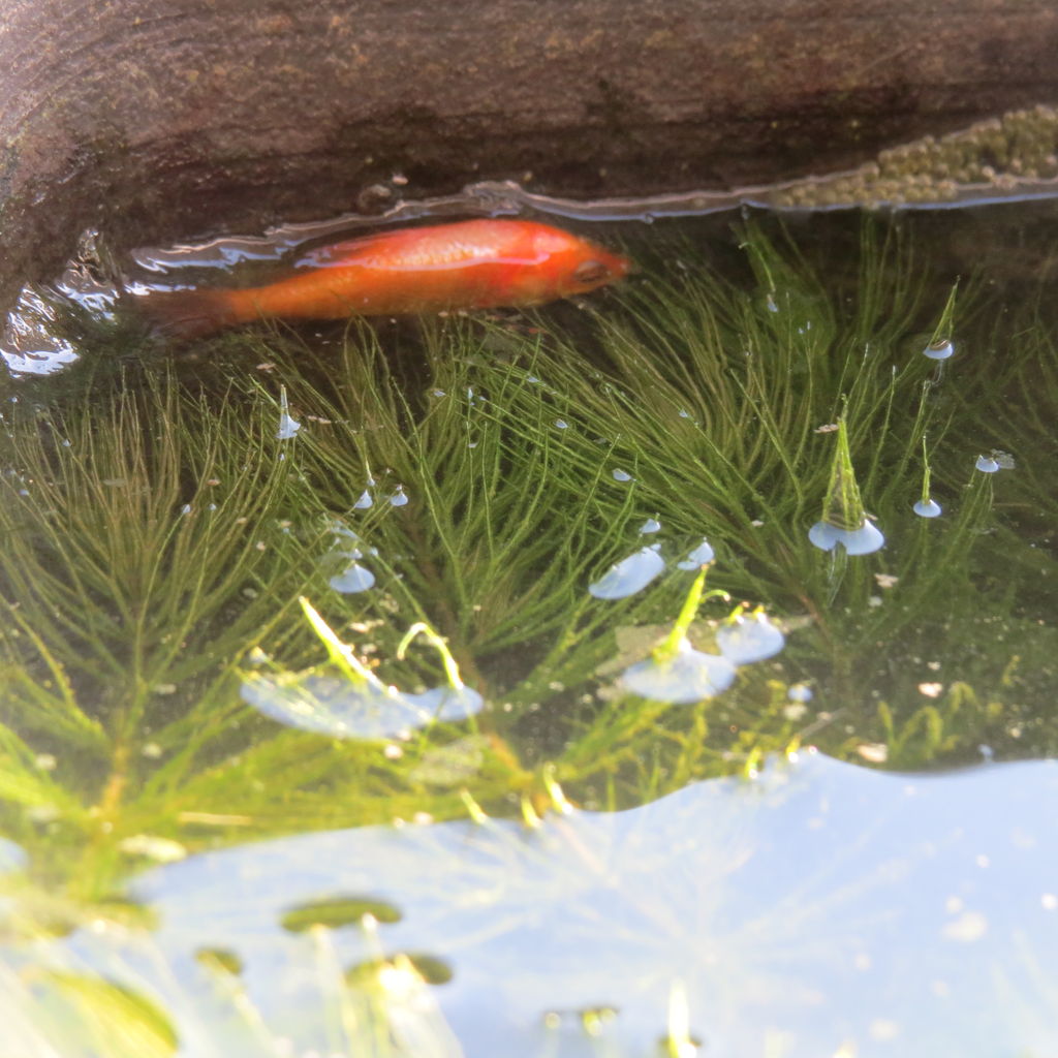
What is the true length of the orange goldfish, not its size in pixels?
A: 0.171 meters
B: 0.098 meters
B
